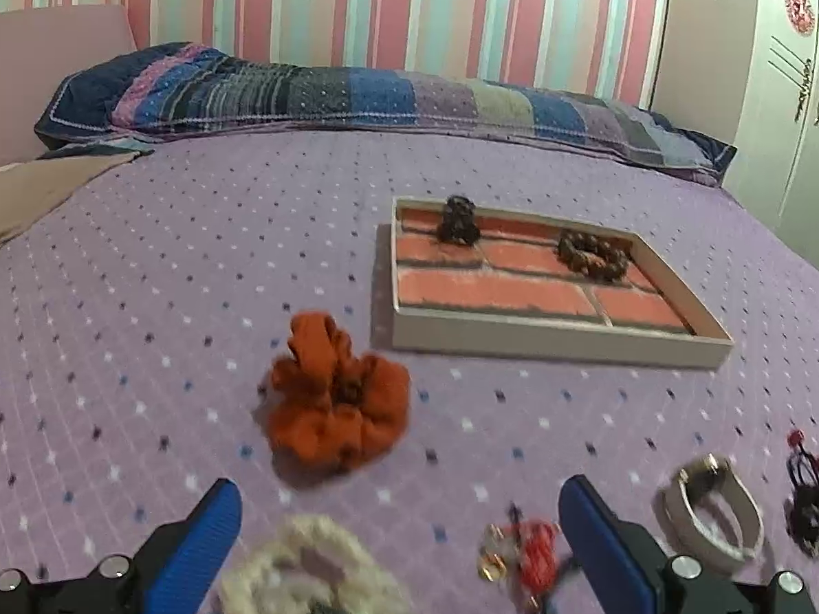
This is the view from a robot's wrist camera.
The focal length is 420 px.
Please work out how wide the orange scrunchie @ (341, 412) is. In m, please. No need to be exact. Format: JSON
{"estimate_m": 0.08}
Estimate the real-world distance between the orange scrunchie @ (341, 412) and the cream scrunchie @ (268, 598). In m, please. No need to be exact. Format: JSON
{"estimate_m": 0.10}
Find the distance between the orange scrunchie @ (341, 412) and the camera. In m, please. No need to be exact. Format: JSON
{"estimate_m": 0.22}
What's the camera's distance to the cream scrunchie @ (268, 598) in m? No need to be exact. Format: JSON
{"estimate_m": 0.16}
